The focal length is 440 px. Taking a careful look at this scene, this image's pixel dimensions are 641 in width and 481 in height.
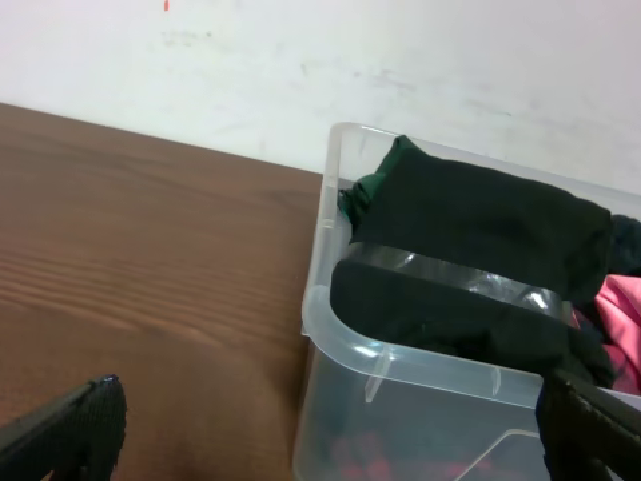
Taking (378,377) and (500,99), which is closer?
(378,377)

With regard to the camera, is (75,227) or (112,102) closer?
(75,227)

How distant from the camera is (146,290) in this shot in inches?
13.64

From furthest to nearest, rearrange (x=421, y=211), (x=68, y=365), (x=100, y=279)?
(x=100, y=279) → (x=68, y=365) → (x=421, y=211)

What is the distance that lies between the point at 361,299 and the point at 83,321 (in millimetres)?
215

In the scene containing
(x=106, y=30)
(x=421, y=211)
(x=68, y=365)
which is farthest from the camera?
(x=106, y=30)

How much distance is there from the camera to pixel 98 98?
0.580 meters

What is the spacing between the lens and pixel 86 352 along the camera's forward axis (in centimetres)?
28.6

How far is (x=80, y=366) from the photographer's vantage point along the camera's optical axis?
10.83 inches

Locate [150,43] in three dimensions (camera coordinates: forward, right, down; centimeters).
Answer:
(54.2, -21.4, -24.7)

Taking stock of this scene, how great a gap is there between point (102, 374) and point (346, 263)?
17.7cm

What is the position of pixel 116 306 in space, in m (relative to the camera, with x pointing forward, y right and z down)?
(0.324, -0.152, 0.050)

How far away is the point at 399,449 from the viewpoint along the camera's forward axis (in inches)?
7.96

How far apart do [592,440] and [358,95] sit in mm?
543

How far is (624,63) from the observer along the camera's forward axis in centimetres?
54.4

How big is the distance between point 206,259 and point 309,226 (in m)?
0.133

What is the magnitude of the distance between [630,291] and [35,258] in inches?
16.70

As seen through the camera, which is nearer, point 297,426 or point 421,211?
point 421,211

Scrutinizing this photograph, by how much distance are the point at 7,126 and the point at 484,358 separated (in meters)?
0.604

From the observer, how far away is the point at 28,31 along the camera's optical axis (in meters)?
0.540

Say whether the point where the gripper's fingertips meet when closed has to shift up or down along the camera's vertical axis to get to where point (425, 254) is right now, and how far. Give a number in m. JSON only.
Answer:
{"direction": "up", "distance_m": 0.027}

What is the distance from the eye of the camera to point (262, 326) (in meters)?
0.342

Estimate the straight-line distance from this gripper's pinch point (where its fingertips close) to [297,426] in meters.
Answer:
0.199

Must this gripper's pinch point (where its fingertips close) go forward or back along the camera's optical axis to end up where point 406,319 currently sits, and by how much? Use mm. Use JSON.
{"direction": "forward", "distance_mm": 98}

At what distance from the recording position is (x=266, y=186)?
1.803 feet

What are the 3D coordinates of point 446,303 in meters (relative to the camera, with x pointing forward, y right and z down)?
(0.201, 0.059, 0.029)

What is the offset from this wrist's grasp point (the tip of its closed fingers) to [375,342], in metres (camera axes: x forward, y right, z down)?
(0.062, 0.020, 0.003)
